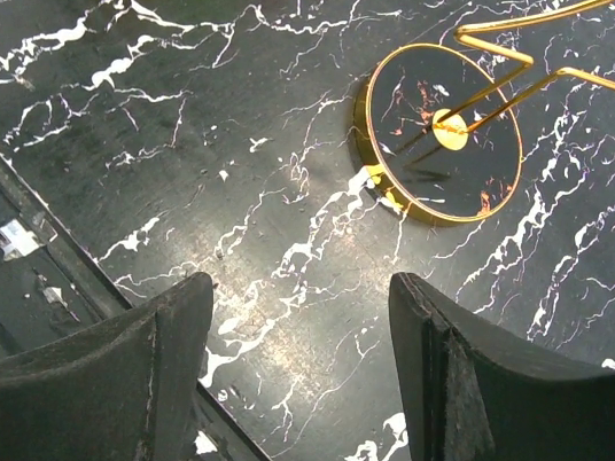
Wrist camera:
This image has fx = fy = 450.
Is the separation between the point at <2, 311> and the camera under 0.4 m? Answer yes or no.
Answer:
Yes.
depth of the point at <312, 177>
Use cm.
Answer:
33.1 cm.
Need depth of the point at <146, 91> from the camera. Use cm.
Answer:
30.1 cm.
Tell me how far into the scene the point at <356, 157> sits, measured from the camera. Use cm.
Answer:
34.9 cm.
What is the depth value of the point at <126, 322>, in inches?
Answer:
3.9 in.
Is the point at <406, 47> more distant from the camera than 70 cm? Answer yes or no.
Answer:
No.
